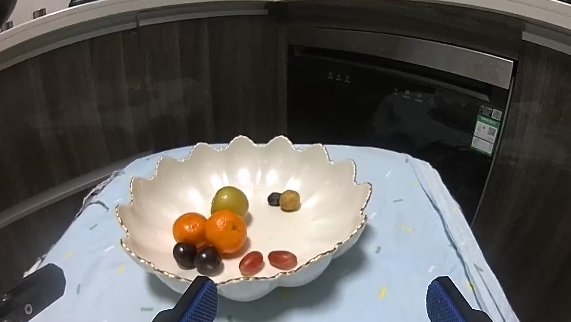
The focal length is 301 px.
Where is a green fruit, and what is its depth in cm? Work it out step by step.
Pixel: (230, 200)
Opposite edges: (212, 199), (248, 203)
Size in the image = √((248 - 212)² + (203 - 199)²) = 36 px
True size ≈ 4.2 cm
Depth = focal length · true size / size in the image = 301 · 4.2 / 36 = 35.1 cm
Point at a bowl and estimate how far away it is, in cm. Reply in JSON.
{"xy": [317, 219], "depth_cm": 36.9}
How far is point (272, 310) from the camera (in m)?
0.26
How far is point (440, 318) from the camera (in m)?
0.10
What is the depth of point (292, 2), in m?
0.67
